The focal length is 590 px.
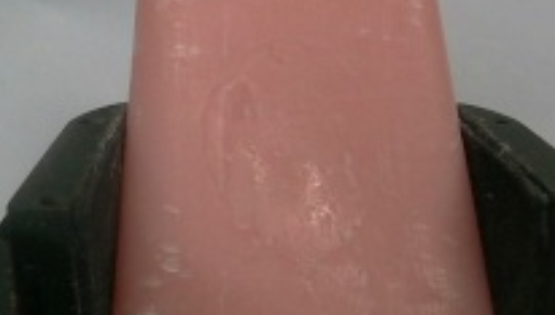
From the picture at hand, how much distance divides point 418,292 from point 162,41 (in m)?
0.05

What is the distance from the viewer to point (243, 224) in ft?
0.25

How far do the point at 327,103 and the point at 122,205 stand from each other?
0.03 m

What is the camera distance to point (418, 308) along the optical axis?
2.97 inches

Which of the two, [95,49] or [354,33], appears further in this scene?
[95,49]

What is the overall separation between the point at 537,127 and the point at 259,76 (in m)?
0.11

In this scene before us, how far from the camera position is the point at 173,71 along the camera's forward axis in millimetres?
84

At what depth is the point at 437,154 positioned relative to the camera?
0.08m

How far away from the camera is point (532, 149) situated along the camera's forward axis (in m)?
0.08

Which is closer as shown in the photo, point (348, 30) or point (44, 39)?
point (348, 30)

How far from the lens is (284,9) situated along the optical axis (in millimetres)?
88

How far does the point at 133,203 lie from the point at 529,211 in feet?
0.17

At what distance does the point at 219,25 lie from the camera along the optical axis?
86mm

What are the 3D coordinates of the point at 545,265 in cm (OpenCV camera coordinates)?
(3.1, 1.2, 7.1)

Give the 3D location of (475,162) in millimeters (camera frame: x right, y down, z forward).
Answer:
(28, 1, 85)

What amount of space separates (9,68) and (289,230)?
5.12 inches

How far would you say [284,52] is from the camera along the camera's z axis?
0.09m

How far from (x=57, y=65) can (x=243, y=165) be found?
0.12 meters

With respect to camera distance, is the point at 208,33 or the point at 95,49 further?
the point at 95,49

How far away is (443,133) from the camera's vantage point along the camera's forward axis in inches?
3.29

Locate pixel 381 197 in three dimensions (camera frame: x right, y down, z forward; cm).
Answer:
(1.4, 0.5, 8.0)
